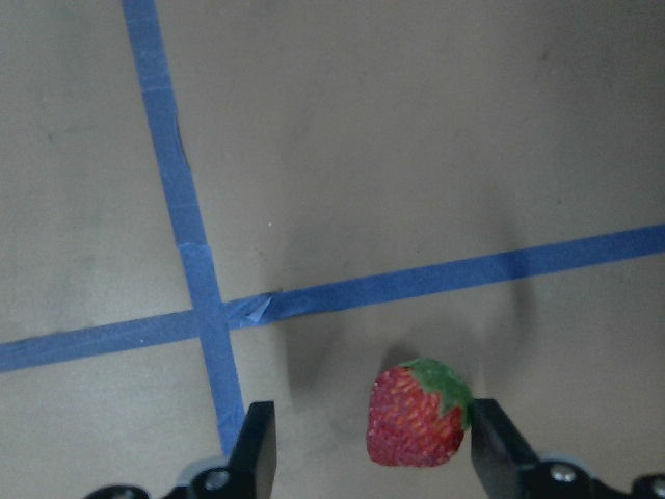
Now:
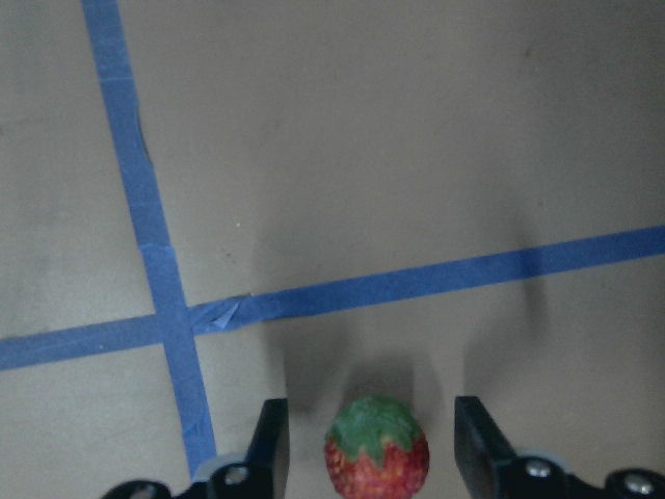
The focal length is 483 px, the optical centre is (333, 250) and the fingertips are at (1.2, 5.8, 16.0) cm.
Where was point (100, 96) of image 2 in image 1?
[142, 105]
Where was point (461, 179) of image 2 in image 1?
[480, 179]
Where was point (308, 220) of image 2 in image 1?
[335, 220]
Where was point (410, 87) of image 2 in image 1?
[432, 92]
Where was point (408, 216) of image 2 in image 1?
[431, 215]
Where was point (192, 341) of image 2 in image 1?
[227, 335]
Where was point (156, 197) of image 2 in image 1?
[194, 198]
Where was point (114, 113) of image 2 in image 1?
[155, 121]
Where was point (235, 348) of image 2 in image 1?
[267, 342]
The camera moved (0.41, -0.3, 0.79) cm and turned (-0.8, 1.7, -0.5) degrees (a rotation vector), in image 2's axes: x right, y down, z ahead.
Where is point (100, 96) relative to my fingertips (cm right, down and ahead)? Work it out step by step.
In image 1: (142, 105)
Lens distortion: small
Without the rotation = (142, 105) rotated by (0.8, -1.7, 0.5) degrees = (126, 94)
Shift in x = 126 − 100 = 26 px
Pixels from centre = 126 − 333 = -207 px
Depth = (focal length × move right − pixels from centre × move ahead) ÷ shift = (483 × 0.41 − (-207) × 0.79) ÷ 26 = (198.03 − (-163.53)) ÷ 26 = 361.56 ÷ 26 = 13.9 cm
Right of the camera = (x − centre x) × depth ÷ focal length = (100 − 333) × 13.9 ÷ 483 = -6.7 cm
Down from the camera = (y − centre y) × depth ÷ focal length = (96 − 250) × 13.9 ÷ 483 = -4.4 cm
Offset = (right, down, depth) − fingertips = (-6.7, -4.4, 13.9) − (1.2, 5.8, 16.0) = (-7.9, -10.2, -2.1) cm
Between the fingers? no
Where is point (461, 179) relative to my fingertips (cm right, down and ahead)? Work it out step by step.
In image 1: (480, 179)
Lens distortion: small
Without the rotation = (480, 179) rotated by (0.8, -1.7, 0.5) degrees = (465, 174)
Shift in y = 174 − 179 = -5 px, too small to triangulate
Estimated depth ≈ 15.6 cm
Right of the camera = (x − centre x) × depth ÷ focal length = (461 − 333) × 15.6 ÷ 483 = 4.1 cm
Down from the camera = (y − centre y) × depth ÷ focal length = (179 − 250) × 15.6 ÷ 483 = -2.3 cm
Offset = (right, down, depth) − fingertips = (4.1, -2.3, 15.6) − (1.2, 5.8, 16.0) = (2.9, -8.1, -0.4) cm
Between the fingers? no
